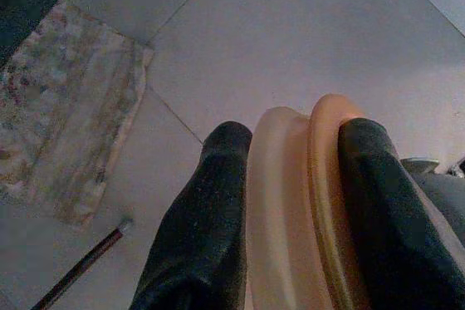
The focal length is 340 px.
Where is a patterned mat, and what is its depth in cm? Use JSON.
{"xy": [57, 116], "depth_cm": 69.9}
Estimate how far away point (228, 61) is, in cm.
66.7
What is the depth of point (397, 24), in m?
0.620
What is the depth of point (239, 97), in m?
0.673
